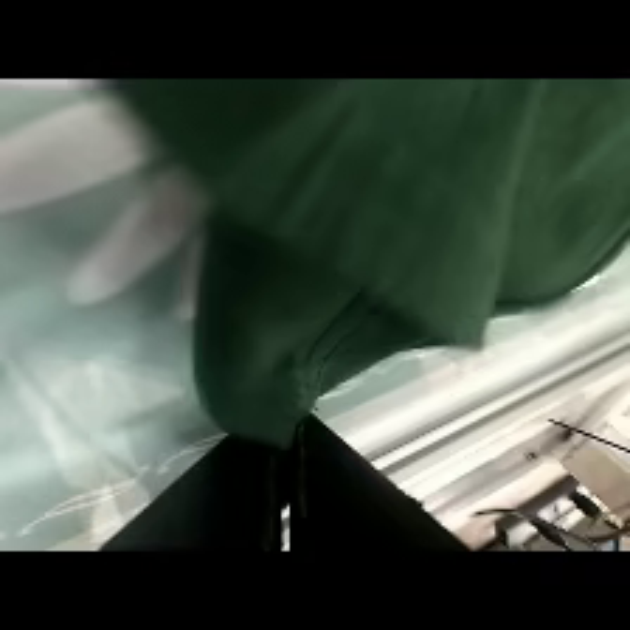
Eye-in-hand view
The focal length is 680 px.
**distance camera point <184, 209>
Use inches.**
roughly 4.4 in

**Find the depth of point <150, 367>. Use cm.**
roughly 14.0 cm

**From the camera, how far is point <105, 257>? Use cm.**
roughly 11.0 cm

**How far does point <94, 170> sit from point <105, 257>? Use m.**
roughly 0.018 m

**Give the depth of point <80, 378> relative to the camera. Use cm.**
roughly 13.1 cm

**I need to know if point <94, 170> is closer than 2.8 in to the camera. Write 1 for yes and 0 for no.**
0

